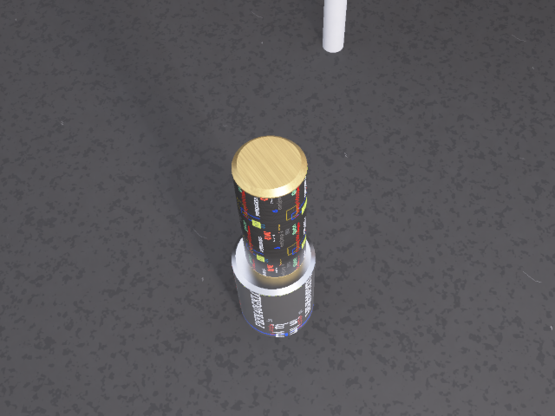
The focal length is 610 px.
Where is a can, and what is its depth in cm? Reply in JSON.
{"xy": [271, 204], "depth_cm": 42.1}
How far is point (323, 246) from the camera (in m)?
0.67
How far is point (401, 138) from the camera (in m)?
0.74
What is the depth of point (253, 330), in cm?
61.7
